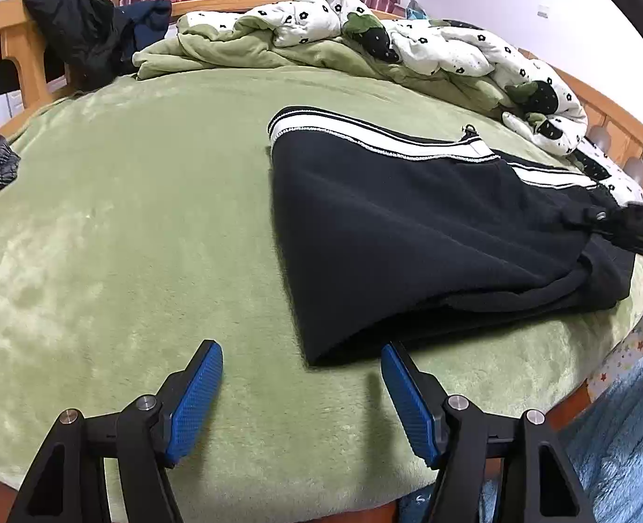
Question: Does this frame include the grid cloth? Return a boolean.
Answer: False

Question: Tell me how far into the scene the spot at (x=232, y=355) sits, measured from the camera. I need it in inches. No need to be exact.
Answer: 5

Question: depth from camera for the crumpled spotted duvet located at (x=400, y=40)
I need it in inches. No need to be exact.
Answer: 25

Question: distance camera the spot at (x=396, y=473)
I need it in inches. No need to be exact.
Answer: 4

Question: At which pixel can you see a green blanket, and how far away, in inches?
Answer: (x=120, y=227), 7 inches

